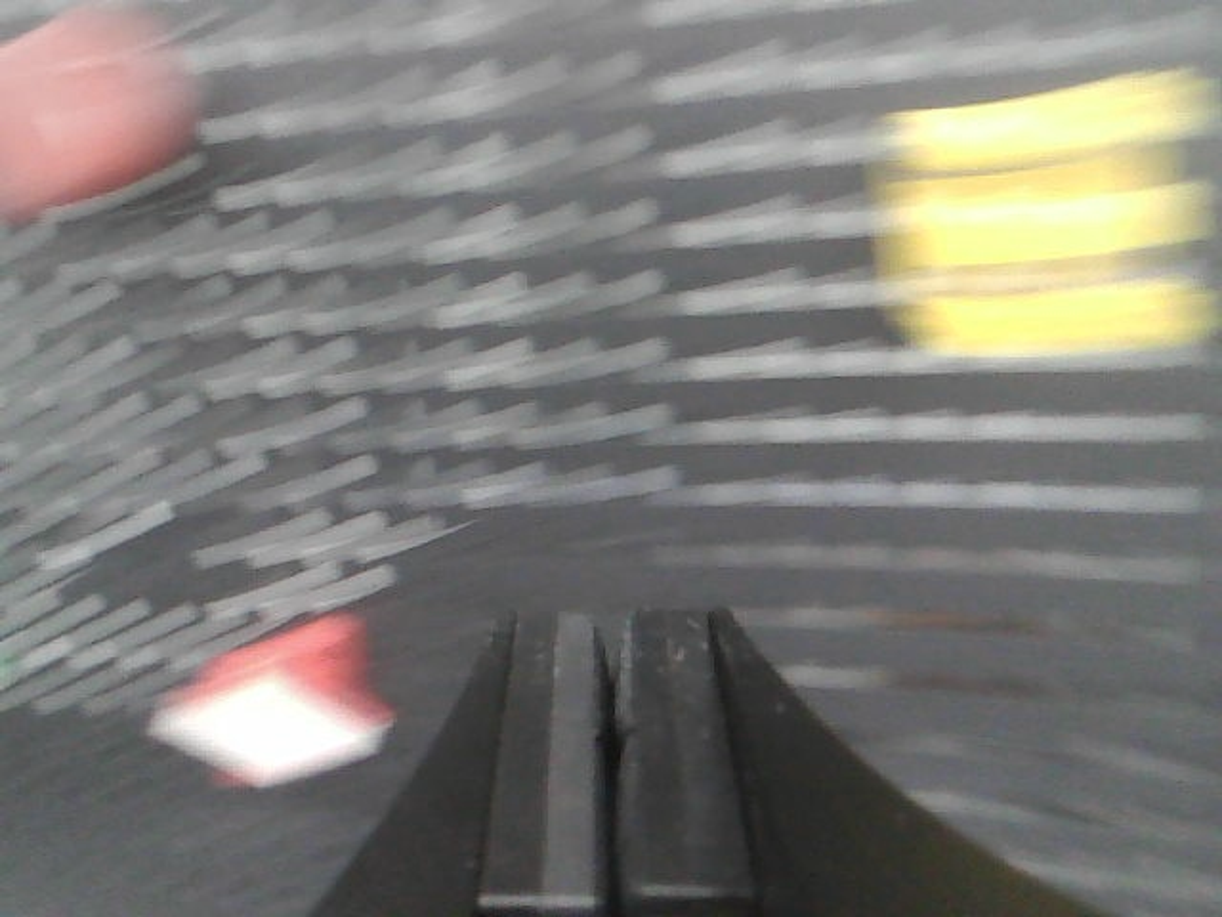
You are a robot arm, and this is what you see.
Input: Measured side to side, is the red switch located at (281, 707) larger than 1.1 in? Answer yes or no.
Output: yes
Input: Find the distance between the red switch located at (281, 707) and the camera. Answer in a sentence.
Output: The range from the camera to the red switch located at (281, 707) is 11 in.
